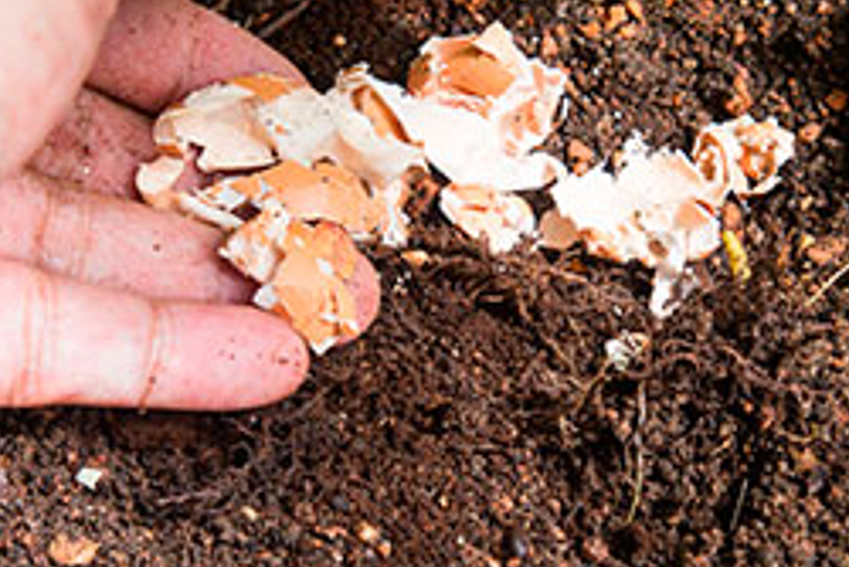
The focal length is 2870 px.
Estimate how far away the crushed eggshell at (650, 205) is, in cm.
51.5
